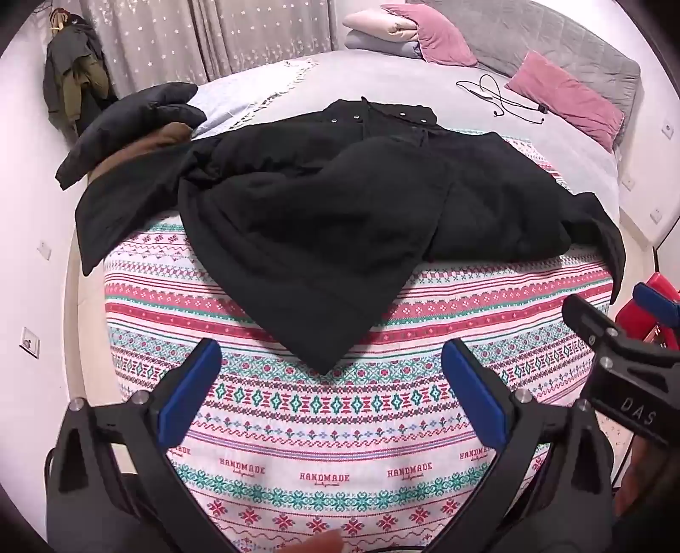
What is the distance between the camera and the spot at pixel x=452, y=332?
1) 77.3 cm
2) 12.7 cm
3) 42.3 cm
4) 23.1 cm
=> 4
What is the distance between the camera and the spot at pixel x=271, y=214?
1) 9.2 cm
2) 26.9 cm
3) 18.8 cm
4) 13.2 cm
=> 2
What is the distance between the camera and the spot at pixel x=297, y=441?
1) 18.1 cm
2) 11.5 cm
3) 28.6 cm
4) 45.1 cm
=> 1
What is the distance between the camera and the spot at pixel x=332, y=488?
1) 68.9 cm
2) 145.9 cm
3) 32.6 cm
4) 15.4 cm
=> 4
